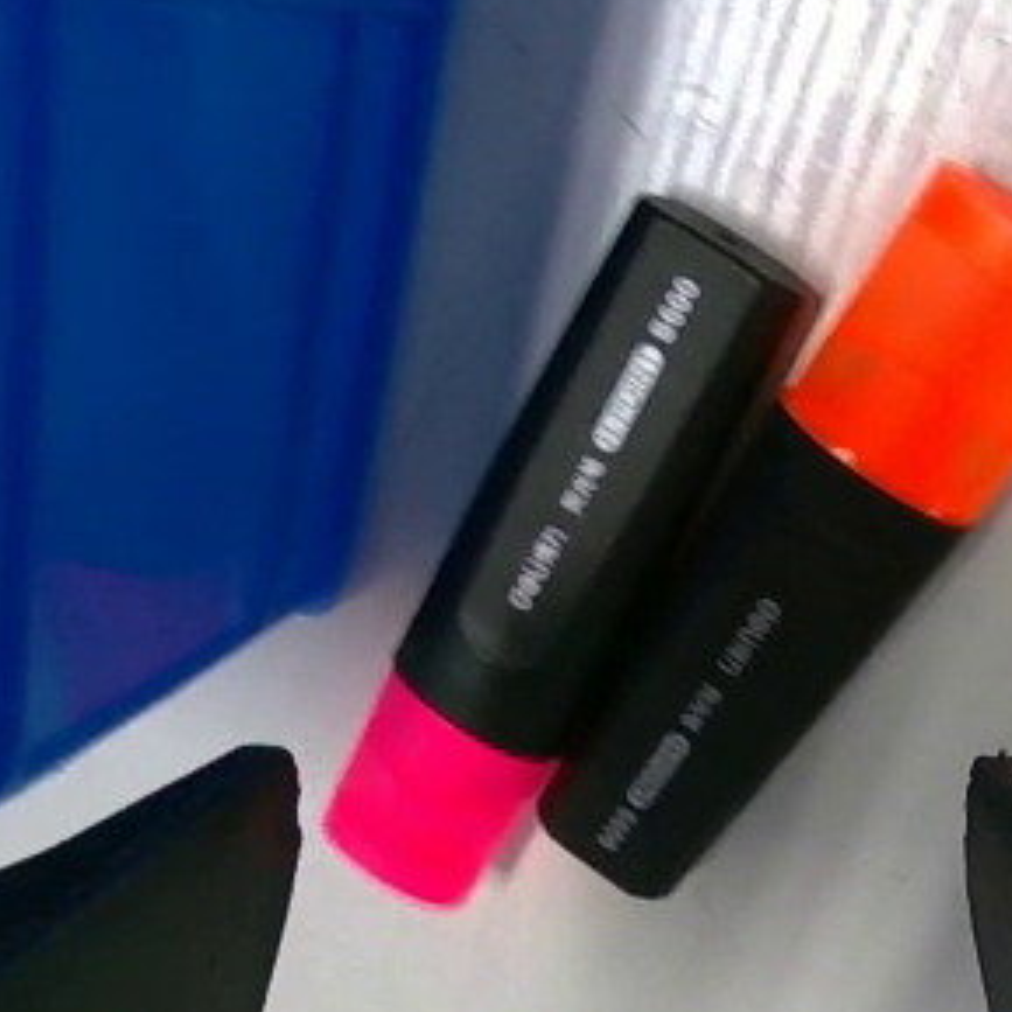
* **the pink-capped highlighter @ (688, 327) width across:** 0.025m
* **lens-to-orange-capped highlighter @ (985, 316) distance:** 0.146m
